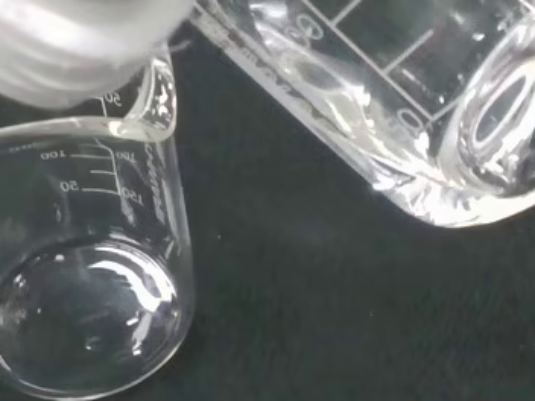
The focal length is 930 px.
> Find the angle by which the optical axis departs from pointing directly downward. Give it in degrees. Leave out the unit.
44
